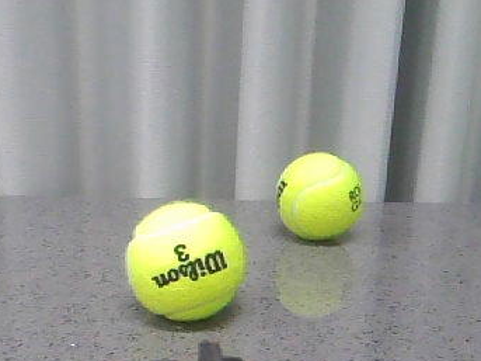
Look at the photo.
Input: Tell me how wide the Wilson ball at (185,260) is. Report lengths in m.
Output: 0.066m.
